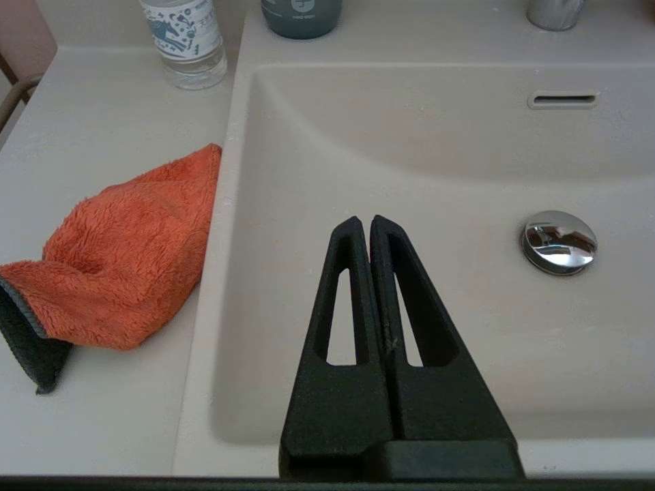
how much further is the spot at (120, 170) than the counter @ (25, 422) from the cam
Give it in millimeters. Roughly 144 millimetres farther from the camera.
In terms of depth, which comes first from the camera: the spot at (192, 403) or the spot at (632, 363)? The spot at (192, 403) is the nearer one.
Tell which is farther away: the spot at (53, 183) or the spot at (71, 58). The spot at (71, 58), it's more distant.
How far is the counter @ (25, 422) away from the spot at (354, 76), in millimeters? It comes to 414 millimetres.
